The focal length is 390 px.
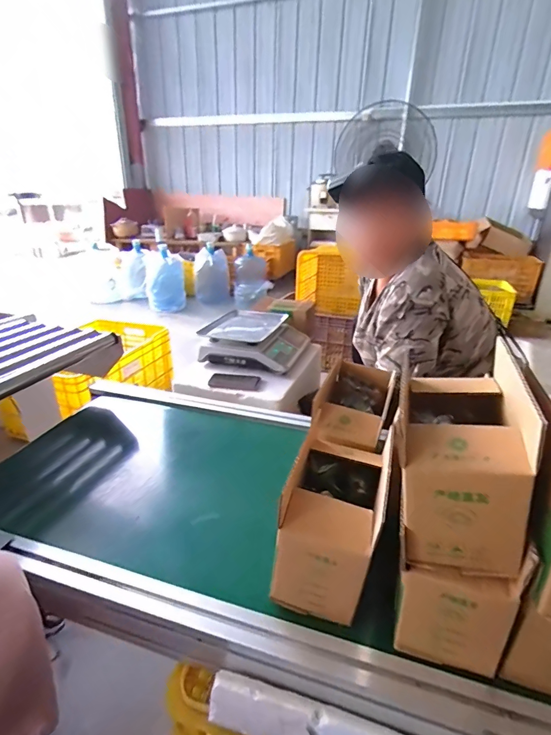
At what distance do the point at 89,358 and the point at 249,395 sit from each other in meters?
0.468

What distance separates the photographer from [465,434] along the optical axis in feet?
1.184

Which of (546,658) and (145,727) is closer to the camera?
(546,658)

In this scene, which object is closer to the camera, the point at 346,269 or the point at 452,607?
the point at 452,607

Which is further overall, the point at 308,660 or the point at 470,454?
the point at 308,660

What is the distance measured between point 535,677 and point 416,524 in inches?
8.04

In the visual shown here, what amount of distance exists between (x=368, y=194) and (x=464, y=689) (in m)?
0.815

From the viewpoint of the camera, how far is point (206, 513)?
34.78 inches

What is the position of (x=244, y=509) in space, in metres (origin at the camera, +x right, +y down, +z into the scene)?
(-0.071, 0.326, 0.891)

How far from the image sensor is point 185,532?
876 millimetres

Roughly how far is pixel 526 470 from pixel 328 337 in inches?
68.26

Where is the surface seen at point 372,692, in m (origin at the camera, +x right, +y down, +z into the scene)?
(0.102, 0.345, 0.411)

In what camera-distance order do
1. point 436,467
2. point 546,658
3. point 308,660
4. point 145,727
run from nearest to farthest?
1. point 436,467
2. point 546,658
3. point 308,660
4. point 145,727

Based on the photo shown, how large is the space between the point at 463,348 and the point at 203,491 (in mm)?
680

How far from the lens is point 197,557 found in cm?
87.6

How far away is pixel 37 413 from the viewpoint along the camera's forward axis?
1.643 metres

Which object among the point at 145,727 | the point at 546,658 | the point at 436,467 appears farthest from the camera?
the point at 145,727

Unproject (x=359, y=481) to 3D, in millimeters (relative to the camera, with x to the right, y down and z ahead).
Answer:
(116, 158, 536)

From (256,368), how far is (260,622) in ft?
3.014

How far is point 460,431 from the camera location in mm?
364

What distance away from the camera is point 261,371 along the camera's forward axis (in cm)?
132.8

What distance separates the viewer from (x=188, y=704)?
46.6cm

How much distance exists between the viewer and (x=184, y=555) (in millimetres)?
874
